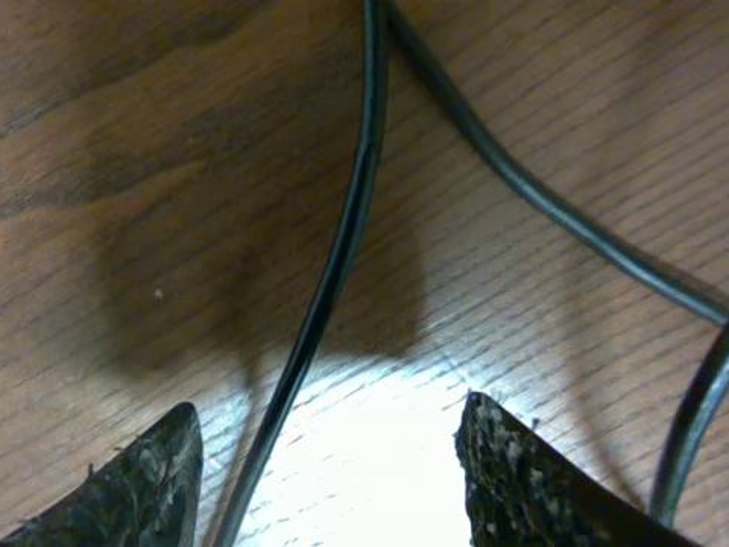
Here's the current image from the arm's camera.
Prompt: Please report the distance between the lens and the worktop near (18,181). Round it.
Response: Approximately 0.10 meters.

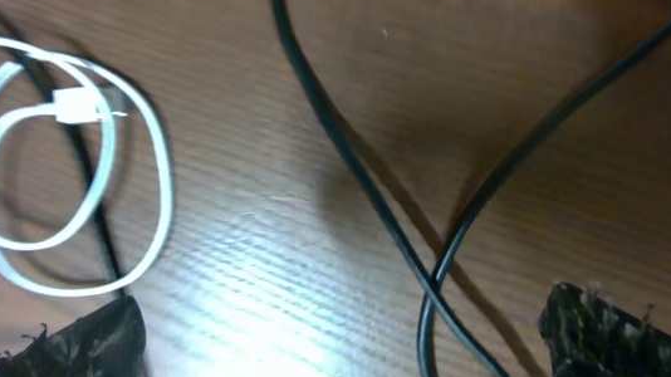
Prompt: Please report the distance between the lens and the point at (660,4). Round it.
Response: Approximately 0.14 meters.

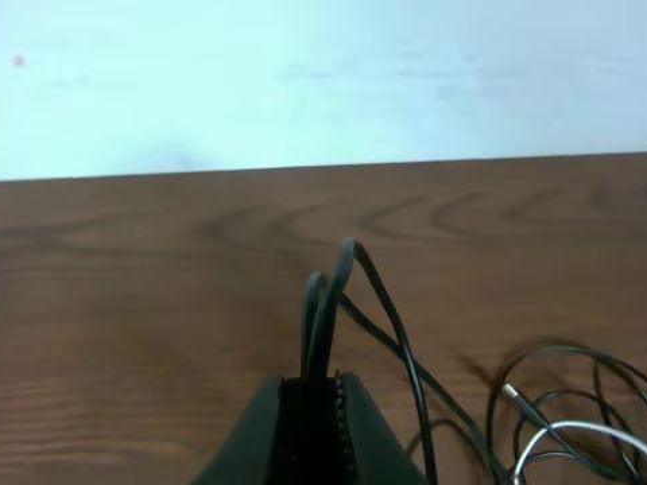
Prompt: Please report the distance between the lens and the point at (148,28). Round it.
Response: Approximately 0.43 meters.

